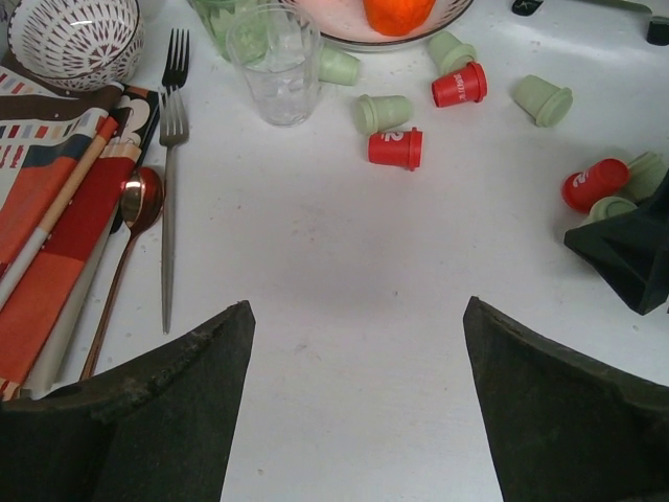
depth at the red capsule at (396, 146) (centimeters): 33.4
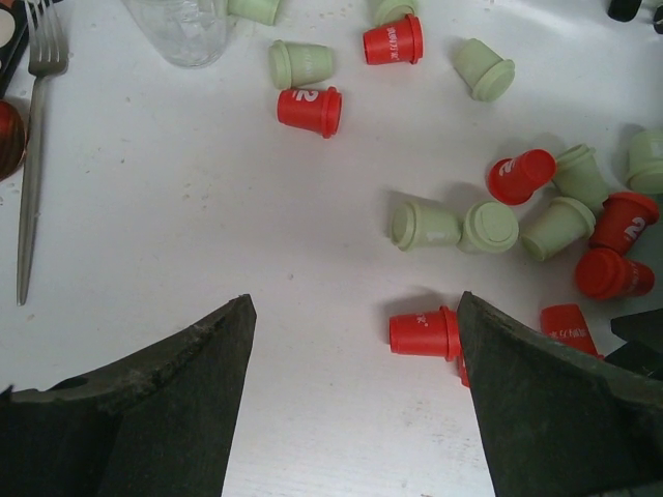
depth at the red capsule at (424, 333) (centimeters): 25.7
